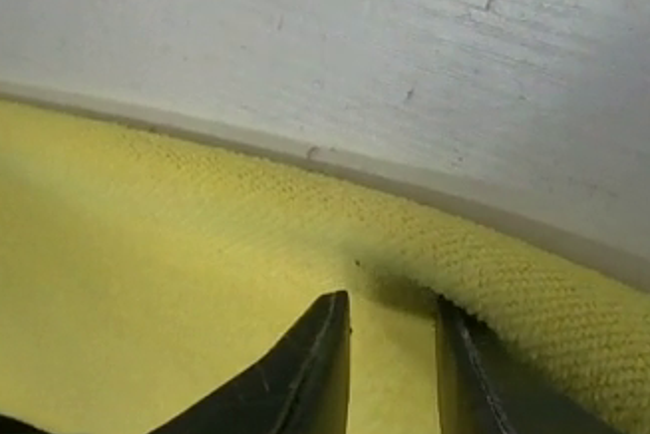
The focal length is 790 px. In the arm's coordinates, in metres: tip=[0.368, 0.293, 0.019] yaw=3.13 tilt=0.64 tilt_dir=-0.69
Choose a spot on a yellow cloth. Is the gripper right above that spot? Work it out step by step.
Yellow cloth: at (72, 273)
Going straight down, the gripper lands at: (402, 301)
Offset right in the picture ≈ -0.107 m
Offset up in the picture ≈ -0.029 m, after correcting for the viewing angle (in raw pixels, the point is above the landing spot)
Picture right, in the arm's axes = (cos(yaw), sin(yaw)) = (cos(3.13), sin(3.13)) = (-1.000, 0.012)
Picture up, in the arm's axes = (-sin(yaw), cos(yaw)) = (-0.012, -1.000)
Move = offset right × picture right + offset up × picture up = -0.107 × (-1.000, 0.012) + (-0.029) × (-0.012, -1.000) = (0.107, 0.028) m
Goal = tip + move = (0.368, 0.293) + (0.107, 0.028) = (0.475, 0.321) m
Length of the move = √(0.107² + 0.028²) = 0.111 m
Lined up (within 0.02 m)? 0.111 ≥ 0.02, so no
